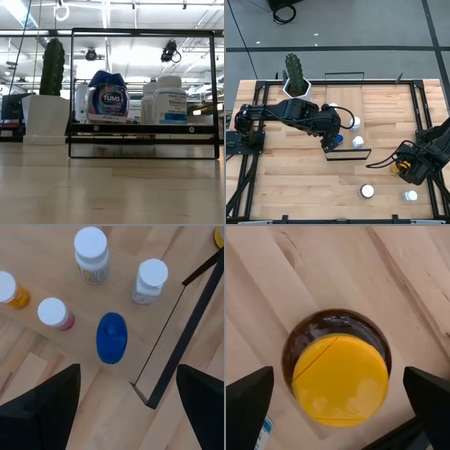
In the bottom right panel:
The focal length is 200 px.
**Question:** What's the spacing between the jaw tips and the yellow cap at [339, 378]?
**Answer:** 0.4 inches away.

